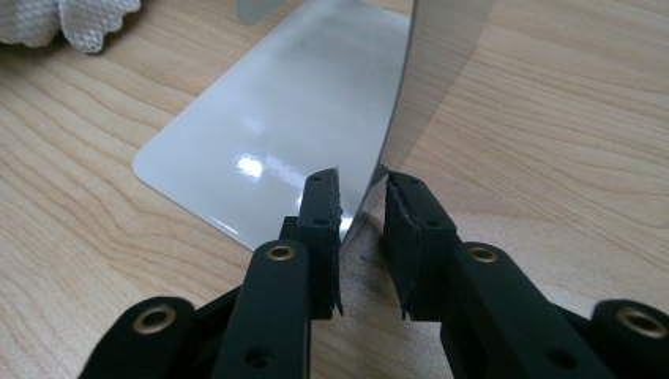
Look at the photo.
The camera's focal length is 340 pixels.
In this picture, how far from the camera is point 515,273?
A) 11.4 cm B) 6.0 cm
B)
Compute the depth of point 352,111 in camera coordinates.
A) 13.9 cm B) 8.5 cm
A)
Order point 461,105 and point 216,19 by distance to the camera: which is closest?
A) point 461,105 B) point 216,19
A)
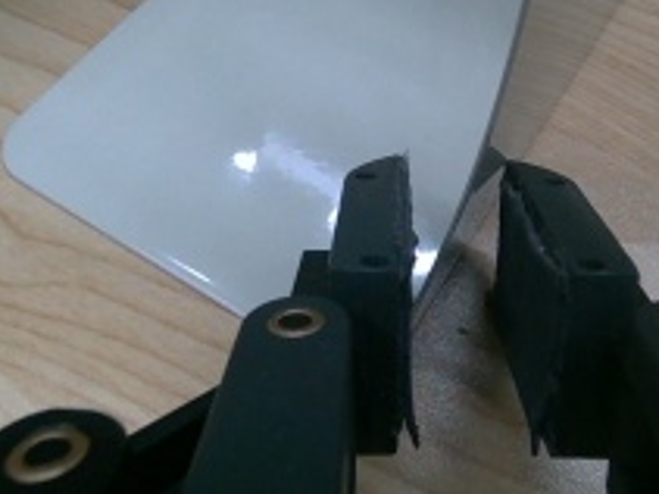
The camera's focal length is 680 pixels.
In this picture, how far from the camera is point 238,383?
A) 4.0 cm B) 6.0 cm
B)
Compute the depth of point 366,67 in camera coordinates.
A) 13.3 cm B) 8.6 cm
A)
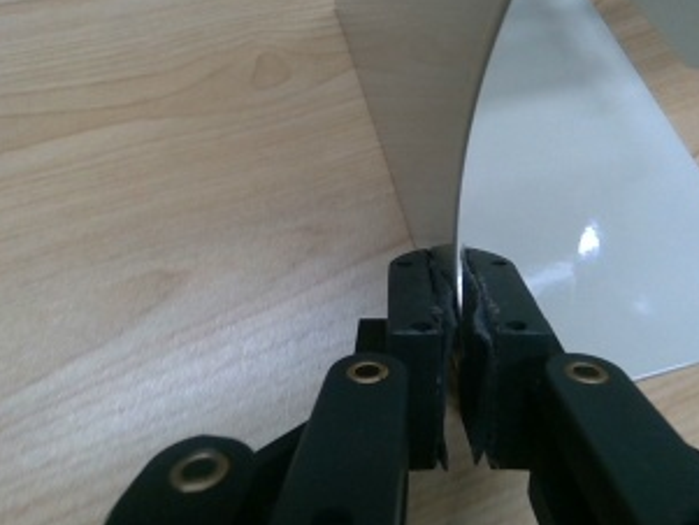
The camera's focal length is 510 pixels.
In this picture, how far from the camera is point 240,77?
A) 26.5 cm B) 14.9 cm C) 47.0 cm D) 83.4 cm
B)
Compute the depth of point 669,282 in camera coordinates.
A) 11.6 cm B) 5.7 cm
A)
